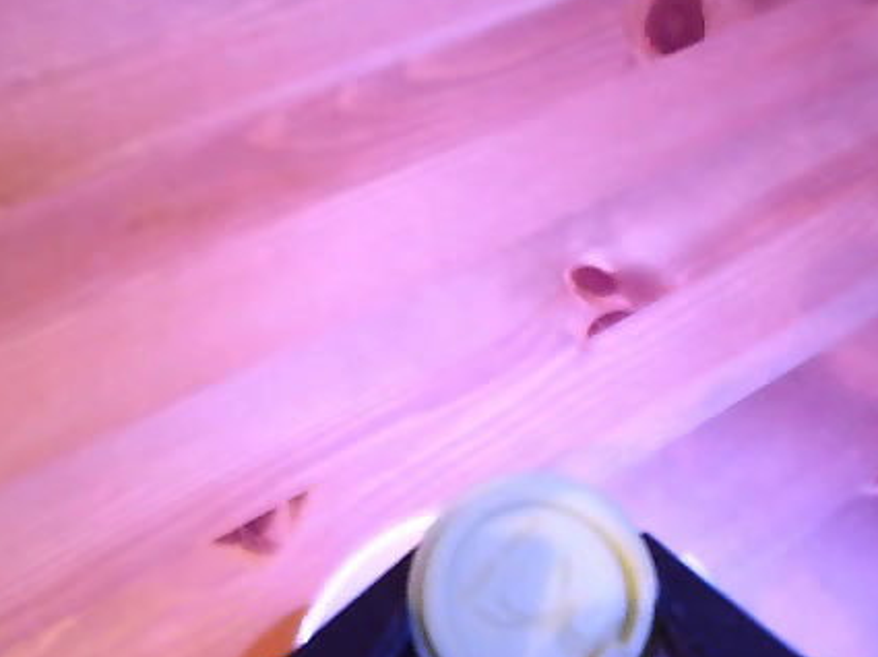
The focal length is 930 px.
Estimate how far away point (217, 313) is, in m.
0.316
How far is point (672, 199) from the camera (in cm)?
36.0
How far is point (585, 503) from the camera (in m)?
0.118
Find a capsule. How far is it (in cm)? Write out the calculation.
Pixel: (534, 608)
Edges: (410, 609), (653, 609)
Span in pixels = 653 - 410 = 243 px
Real span ≈ 2.7 cm
Distance = focal length × real span / span in pixels = 930 × 2.7 / 243 = 10.3 cm
